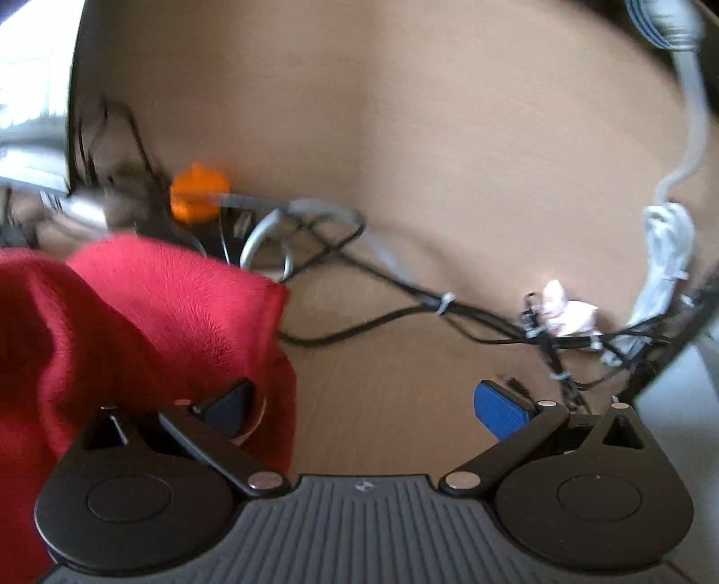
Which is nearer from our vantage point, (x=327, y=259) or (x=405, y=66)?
(x=405, y=66)

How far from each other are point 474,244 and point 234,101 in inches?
10.37

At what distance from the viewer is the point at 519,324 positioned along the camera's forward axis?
11.71 inches

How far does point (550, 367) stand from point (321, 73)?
1.066 feet

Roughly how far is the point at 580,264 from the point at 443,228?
138mm

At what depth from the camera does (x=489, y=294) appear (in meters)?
0.31

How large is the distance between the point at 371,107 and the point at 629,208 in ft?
0.80

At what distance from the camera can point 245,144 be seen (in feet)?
0.94

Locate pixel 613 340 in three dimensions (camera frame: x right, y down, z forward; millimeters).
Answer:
(253, 39, 273)

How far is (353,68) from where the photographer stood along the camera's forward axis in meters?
0.23

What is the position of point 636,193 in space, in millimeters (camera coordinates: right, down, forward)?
(240, -96, 214)

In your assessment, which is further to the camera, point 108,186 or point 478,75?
point 108,186

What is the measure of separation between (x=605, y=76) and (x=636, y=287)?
207 millimetres

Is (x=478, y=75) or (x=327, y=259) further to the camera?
(x=327, y=259)

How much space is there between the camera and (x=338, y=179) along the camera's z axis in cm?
28.8

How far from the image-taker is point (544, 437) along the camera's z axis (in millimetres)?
67

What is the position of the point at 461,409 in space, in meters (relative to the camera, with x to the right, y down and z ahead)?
(0.071, 0.078, 0.231)

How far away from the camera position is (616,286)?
0.27 m

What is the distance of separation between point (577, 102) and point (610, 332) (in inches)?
9.15

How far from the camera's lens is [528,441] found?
66 millimetres

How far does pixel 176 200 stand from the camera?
26.7cm
